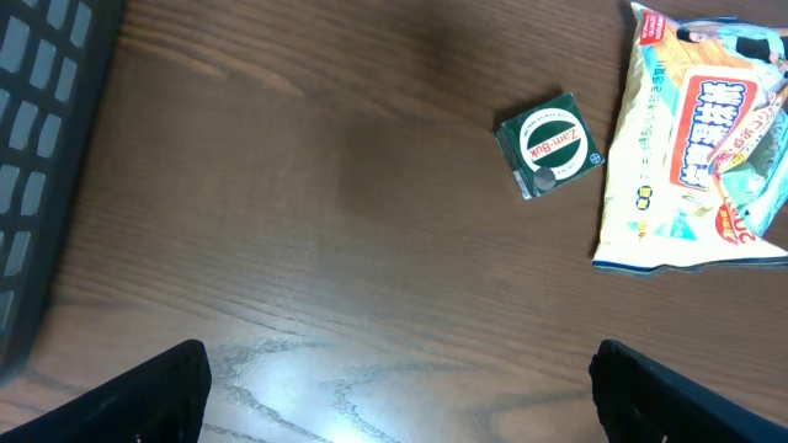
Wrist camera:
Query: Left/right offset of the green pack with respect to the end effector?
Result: 11.4cm to the right.
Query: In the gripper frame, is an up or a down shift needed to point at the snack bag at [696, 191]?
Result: Down.
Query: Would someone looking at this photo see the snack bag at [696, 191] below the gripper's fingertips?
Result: No.
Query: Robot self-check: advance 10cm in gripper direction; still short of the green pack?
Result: Yes.
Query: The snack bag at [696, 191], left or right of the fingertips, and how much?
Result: 22.4cm to the right.
